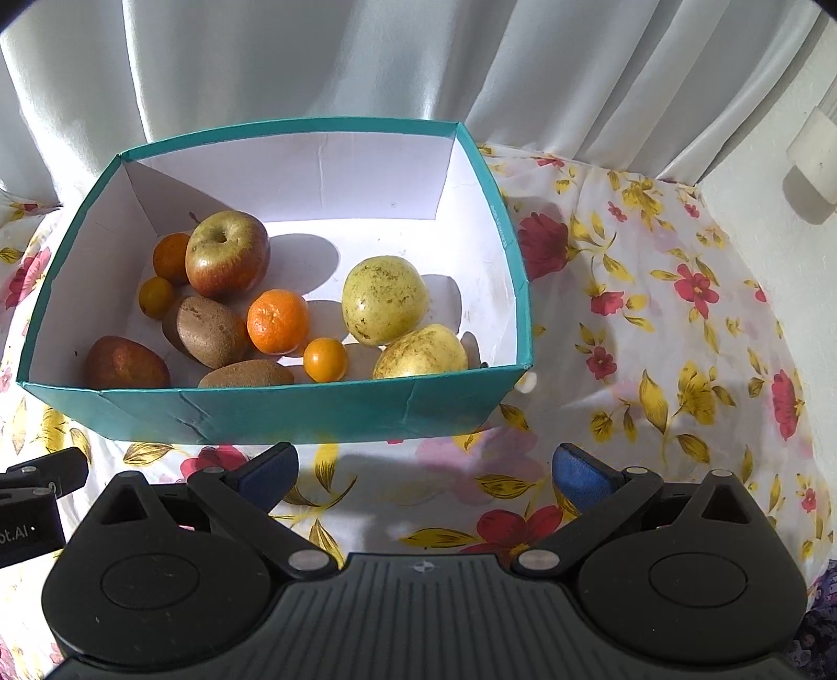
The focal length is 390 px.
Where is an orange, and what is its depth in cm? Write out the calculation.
Pixel: (277, 315)
Edge pixels: (277, 289), (277, 354)
Span in pixels = 354 - 289 = 65 px
True span: about 4.4 cm
Distance from the camera = focal length * true span / span in pixels = 390 * 4.4 / 65 = 26.4 cm
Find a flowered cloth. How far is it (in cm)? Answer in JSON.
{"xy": [664, 364], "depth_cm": 30.9}
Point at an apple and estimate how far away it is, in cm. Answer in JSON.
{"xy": [228, 251], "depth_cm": 23.7}
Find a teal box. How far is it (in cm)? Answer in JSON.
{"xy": [338, 192], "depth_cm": 30.2}
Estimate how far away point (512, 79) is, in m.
0.316
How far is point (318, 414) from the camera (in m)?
0.182
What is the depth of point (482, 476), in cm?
24.8
